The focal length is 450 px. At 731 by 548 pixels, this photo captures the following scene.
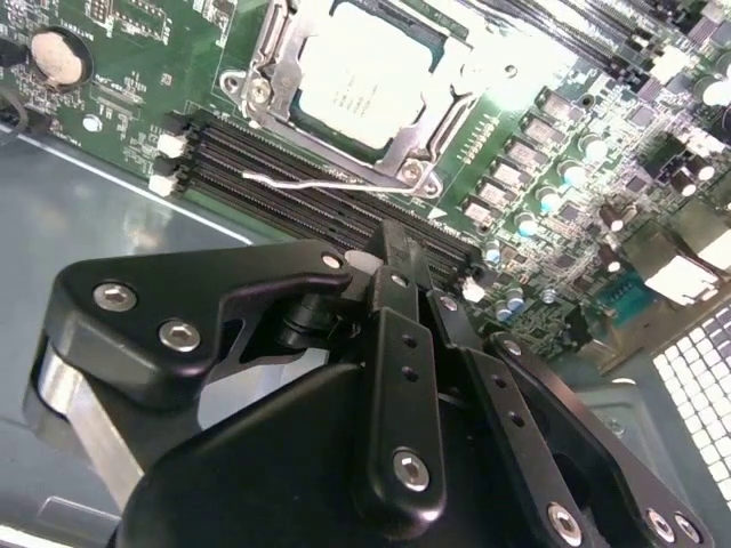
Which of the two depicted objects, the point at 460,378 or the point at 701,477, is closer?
the point at 460,378

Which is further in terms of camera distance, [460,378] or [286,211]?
[286,211]

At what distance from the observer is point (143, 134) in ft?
0.666

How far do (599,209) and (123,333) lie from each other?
7.73 inches

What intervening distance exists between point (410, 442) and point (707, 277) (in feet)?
0.568

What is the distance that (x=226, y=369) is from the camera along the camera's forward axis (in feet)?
0.321

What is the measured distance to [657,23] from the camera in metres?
0.150

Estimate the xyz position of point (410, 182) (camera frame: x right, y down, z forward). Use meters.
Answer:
(0.020, -0.038, 0.197)

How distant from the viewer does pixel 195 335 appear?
7.4 centimetres

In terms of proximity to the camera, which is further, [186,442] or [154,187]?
[154,187]

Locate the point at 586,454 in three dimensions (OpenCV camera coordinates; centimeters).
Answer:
(4.9, 4.0, 9.8)

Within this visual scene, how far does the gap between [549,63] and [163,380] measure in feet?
0.554

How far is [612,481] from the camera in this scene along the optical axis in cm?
8.9

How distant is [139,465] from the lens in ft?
0.205

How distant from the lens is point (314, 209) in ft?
0.700

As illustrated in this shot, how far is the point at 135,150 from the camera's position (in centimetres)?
20.8

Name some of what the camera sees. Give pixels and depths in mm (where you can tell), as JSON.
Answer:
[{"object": "thin wire lever", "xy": [332, 184]}, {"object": "cpu", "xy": [360, 80], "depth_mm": 171}]

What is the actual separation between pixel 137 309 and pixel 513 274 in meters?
0.189
